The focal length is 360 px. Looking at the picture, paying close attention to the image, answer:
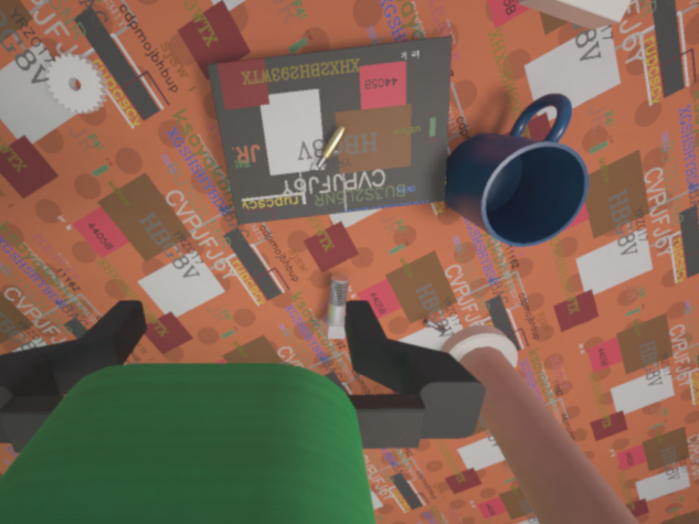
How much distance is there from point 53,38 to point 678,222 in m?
0.631

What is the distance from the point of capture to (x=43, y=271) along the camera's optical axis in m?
0.350

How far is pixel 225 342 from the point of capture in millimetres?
416

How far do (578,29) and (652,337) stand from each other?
1.235ft

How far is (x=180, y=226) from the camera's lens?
0.354 metres

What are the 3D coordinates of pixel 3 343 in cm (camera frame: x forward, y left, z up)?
(37.5, 39.8, -9.4)

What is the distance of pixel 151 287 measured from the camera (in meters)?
0.375

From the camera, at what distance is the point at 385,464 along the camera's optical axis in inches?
21.04

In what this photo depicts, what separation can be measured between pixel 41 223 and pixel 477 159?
0.415 m

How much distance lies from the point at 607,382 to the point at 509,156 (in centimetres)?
39.8

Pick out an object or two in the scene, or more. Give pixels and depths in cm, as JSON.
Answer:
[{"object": "mug", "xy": [523, 184], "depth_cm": 37.8}, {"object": "plug", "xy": [331, 146], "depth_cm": 30.8}, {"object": "bolt", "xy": [336, 308], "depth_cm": 39.0}, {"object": "box", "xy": [306, 111], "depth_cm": 30.3}, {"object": "gear", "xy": [67, 88], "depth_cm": 28.3}]

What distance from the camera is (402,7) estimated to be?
31.2cm

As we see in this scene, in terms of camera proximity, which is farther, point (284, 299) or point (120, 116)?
point (284, 299)

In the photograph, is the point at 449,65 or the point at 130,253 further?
the point at 130,253

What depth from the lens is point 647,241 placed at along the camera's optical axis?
0.440m

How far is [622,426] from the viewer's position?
0.560 m

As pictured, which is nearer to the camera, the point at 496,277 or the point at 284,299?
the point at 284,299

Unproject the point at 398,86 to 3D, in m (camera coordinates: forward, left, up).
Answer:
(0.307, -0.038, 0.144)
